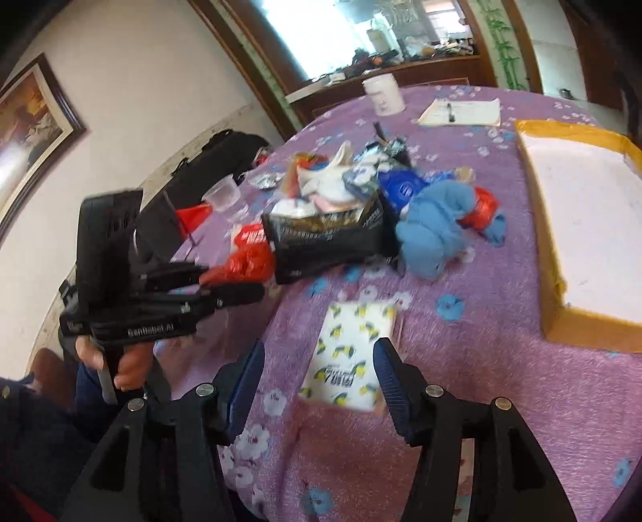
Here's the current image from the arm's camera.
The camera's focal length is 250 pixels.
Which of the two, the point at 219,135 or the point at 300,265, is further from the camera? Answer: point at 219,135
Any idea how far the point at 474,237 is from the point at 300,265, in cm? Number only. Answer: 16
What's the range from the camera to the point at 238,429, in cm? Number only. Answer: 7
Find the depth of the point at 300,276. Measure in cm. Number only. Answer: 23
